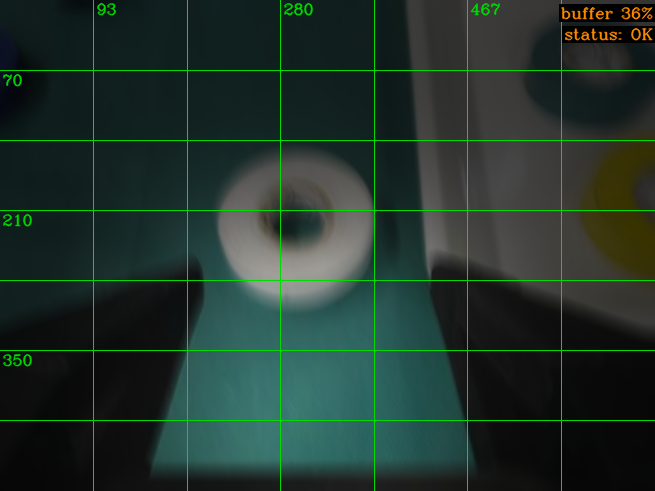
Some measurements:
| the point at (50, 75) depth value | 39.1cm. |
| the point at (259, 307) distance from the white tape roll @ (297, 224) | 4.8cm. |
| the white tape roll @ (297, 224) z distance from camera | 33.4cm. |
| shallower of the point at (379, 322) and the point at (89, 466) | The point at (89, 466). |
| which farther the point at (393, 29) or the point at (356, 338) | The point at (393, 29). |
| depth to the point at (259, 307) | 31.4cm. |
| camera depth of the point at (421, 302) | 31.3cm. |
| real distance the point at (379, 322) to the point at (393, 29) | 19.4cm. |
